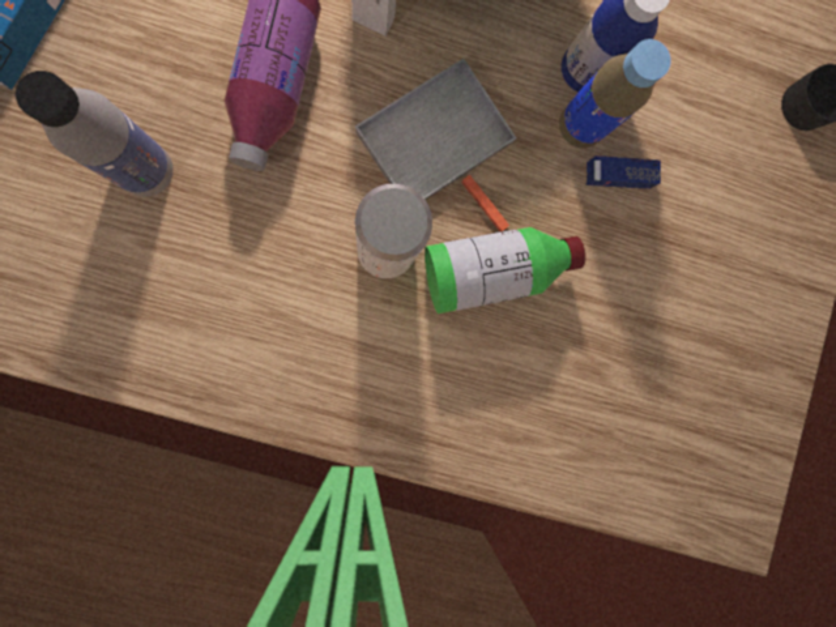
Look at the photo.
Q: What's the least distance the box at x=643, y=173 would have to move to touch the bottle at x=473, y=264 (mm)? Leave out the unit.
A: 60
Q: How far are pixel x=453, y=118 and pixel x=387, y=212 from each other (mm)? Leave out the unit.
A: 191
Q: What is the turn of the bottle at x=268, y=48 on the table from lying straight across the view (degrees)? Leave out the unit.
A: 77
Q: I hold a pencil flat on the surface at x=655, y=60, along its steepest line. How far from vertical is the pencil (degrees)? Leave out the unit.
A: 90
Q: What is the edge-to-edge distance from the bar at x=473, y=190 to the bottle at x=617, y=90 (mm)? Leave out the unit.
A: 98
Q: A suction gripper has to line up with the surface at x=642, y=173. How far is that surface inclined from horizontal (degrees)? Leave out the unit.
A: 0
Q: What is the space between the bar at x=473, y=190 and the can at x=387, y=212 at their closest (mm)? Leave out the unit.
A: 69
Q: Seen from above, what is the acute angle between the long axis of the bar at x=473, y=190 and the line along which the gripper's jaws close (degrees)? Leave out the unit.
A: 51
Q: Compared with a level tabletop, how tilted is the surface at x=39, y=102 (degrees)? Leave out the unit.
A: 0
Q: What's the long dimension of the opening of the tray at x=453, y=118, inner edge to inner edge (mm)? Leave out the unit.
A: 117
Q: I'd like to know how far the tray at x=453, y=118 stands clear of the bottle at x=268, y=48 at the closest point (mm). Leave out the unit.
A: 51
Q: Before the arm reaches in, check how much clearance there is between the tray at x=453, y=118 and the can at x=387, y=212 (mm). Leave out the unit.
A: 15
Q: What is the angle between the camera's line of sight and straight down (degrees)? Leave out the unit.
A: 6
